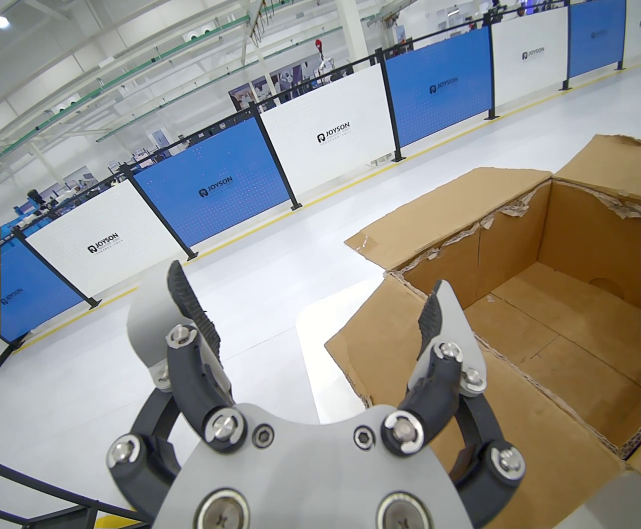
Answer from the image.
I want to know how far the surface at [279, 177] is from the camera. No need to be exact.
2.7 metres

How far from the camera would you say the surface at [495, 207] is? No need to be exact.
0.3 metres

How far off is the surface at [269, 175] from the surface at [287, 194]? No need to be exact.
0.3 metres

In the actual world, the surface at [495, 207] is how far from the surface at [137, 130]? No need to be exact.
10.4 metres

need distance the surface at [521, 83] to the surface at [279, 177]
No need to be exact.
3.4 metres

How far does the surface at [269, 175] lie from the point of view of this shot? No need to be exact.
2.7 metres

